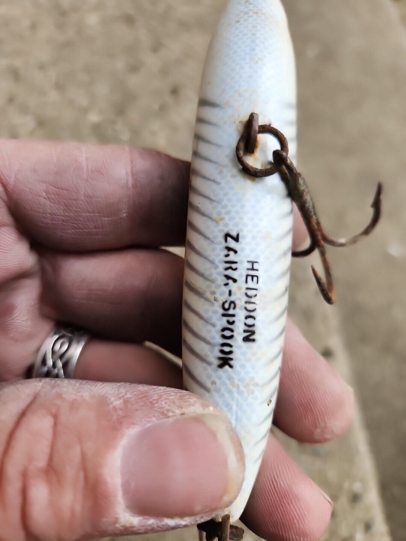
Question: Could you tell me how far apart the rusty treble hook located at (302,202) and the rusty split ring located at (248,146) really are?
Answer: It's about 1.6 centimetres.

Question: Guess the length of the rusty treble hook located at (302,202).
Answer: close to 3.8 centimetres

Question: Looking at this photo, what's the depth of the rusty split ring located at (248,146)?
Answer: It's roughly 14.4 centimetres from the lens.

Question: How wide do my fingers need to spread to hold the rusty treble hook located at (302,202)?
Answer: 1.6 centimetres or so.

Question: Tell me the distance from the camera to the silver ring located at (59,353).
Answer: Close to 18.9 centimetres.

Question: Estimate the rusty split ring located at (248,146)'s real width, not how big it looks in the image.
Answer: Something like 1.1 centimetres.

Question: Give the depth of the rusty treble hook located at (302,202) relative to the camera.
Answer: I'd say 15.0 centimetres.

